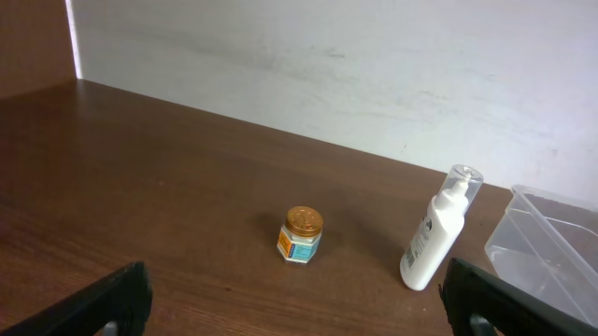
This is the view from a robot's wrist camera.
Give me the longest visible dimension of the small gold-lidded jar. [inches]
2.3 inches
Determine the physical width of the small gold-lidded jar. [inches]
1.5 inches
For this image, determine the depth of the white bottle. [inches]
11.1 inches
